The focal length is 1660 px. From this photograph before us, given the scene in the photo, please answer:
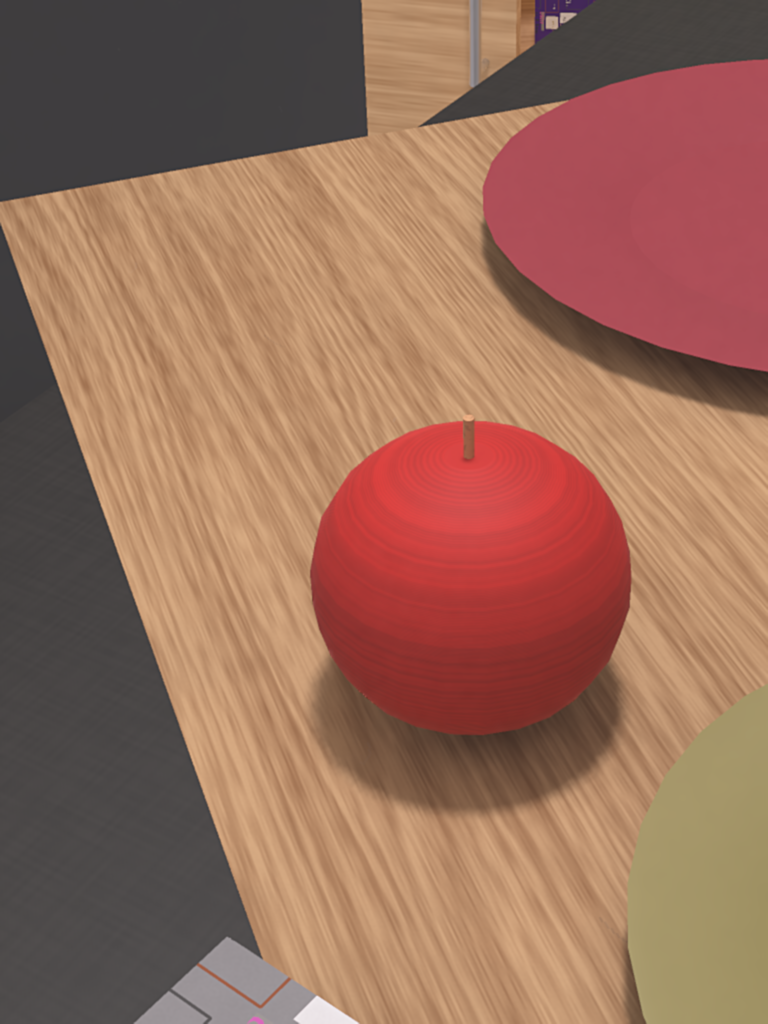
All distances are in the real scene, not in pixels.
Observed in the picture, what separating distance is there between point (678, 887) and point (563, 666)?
0.05 meters

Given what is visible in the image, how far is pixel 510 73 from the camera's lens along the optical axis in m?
0.73

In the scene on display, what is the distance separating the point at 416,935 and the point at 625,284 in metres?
0.27

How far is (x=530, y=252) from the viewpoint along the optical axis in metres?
0.57

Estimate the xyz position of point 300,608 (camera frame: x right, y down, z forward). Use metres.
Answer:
(-0.022, 0.026, 0.441)

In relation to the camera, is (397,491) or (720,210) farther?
(720,210)

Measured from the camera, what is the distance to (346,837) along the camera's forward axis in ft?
1.23

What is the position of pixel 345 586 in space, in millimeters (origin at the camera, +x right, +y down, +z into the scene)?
(-9, 17, 370)

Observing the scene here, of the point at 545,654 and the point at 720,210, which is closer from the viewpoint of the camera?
the point at 545,654

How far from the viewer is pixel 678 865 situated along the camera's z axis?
13.69 inches

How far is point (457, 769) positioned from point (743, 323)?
0.686 ft

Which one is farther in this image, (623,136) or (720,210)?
(623,136)

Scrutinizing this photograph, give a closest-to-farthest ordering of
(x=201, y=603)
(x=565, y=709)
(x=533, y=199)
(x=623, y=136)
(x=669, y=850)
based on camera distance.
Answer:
(x=669, y=850) → (x=565, y=709) → (x=201, y=603) → (x=533, y=199) → (x=623, y=136)

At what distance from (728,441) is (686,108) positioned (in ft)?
0.72

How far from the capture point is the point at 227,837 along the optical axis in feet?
1.24

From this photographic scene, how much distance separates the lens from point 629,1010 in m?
0.34

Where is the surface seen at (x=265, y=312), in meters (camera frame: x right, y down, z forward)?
(-0.041, -0.068, 0.570)

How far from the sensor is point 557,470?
37.5cm

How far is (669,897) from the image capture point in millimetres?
341

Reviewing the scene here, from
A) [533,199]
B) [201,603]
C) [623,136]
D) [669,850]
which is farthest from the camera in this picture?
[623,136]

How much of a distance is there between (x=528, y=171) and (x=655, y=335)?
0.13m

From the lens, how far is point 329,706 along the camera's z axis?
0.41 meters

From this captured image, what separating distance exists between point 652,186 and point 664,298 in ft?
0.32
